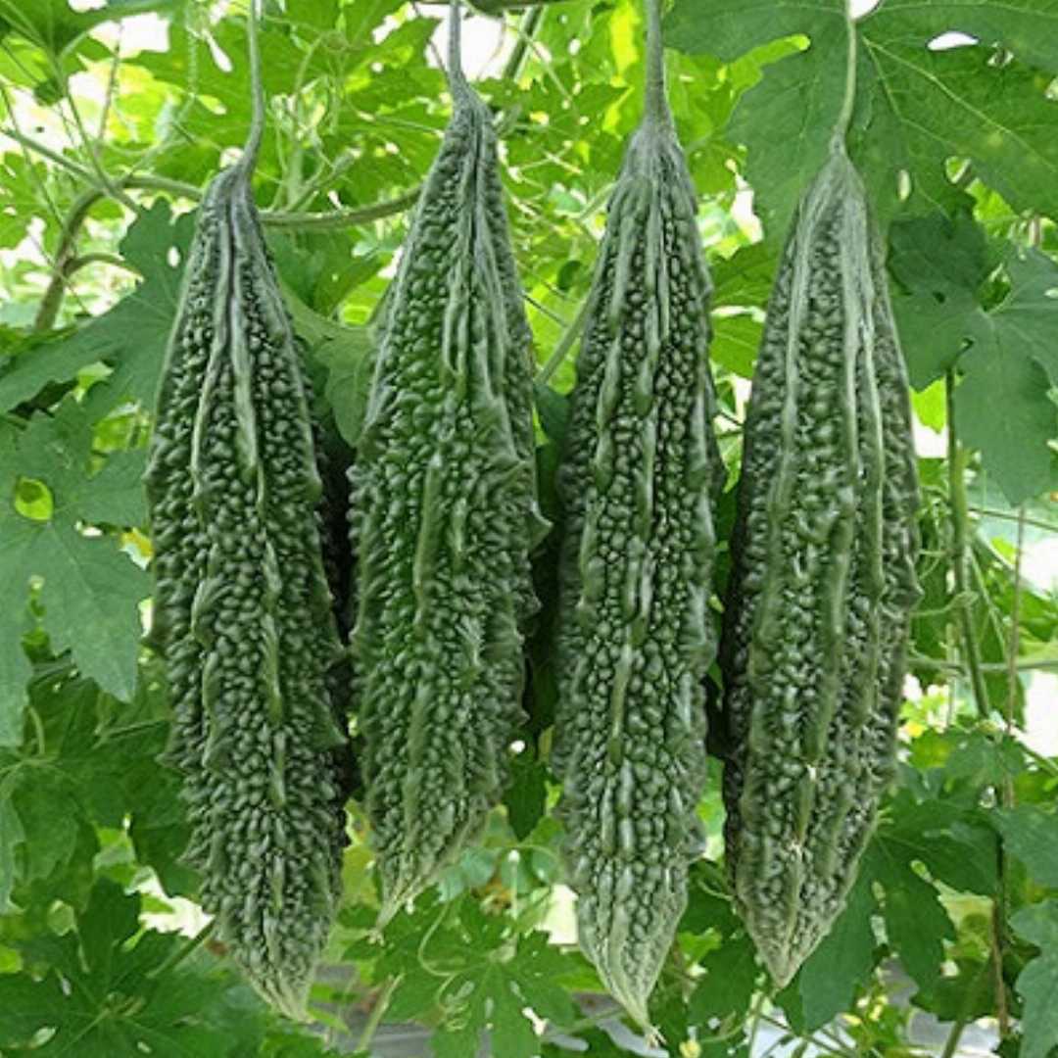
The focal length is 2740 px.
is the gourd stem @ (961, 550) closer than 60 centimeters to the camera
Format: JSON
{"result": false}
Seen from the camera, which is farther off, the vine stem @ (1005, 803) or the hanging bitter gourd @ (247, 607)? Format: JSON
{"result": "vine stem"}
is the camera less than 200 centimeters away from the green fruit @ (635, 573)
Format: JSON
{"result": true}
